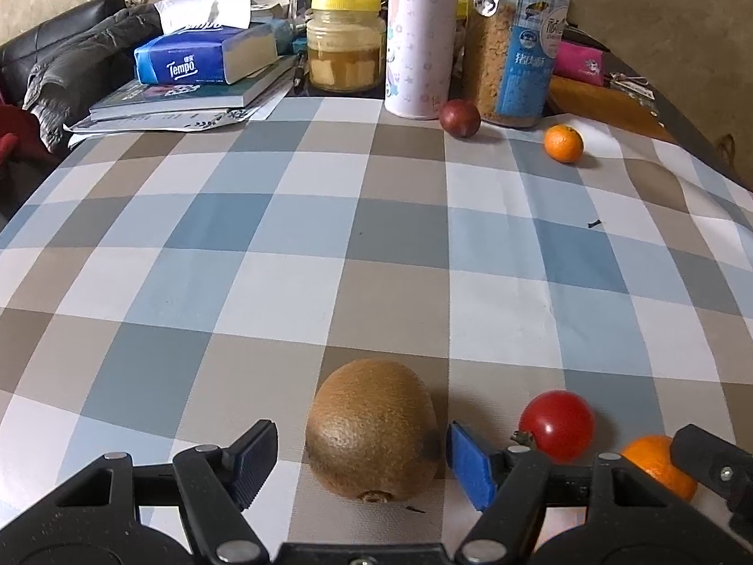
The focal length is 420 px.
Give your best guess for how wide the brown kiwi at 373,428 is.
Answer: 5 cm
Please compute the straight-line distance between the red tomato at 557,425 and the purple-lidded bottle at 420,39.
Answer: 33 cm
depth from camera for the small orange at 563,143
Answer: 31 cm
Please identify which of the purple-lidded bottle at 420,39 and the brown kiwi at 373,428 is nearest the camera.
Answer: The brown kiwi
